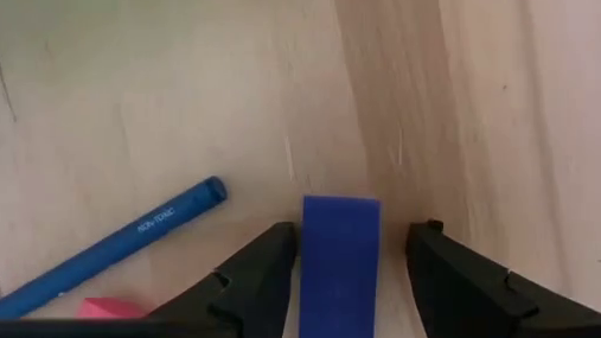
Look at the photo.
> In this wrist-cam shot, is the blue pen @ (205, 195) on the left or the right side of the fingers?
left
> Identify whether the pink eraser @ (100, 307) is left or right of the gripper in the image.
left
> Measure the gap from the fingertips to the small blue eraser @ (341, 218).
roughly 11 millimetres
